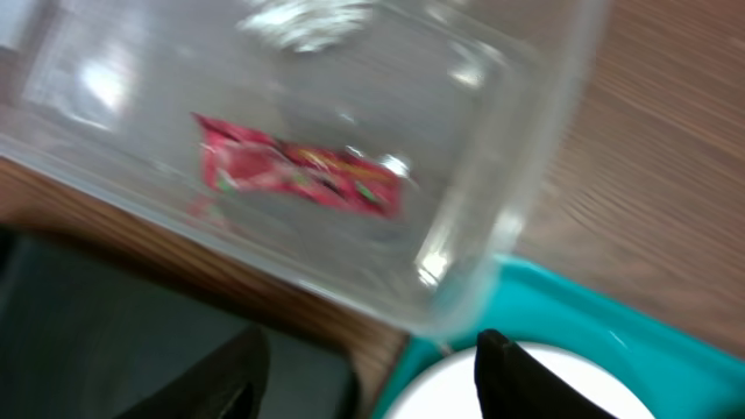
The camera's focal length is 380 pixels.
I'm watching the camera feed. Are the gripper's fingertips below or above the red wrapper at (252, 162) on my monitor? Below
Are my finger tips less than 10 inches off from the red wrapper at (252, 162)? Yep
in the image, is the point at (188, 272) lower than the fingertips Nope
